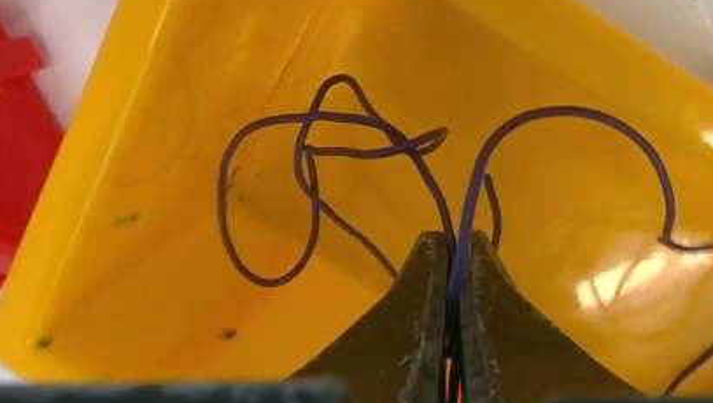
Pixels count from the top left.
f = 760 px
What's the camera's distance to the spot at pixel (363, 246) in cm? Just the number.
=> 21.0
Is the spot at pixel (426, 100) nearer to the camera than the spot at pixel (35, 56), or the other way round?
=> spot at pixel (426, 100)
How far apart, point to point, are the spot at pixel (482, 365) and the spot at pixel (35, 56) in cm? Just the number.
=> 18.5
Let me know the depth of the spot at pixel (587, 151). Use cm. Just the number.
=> 18.1
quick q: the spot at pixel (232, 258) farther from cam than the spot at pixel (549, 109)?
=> Yes
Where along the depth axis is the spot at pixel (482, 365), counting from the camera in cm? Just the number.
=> 8.1
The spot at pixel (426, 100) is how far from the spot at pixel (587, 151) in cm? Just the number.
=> 4.3
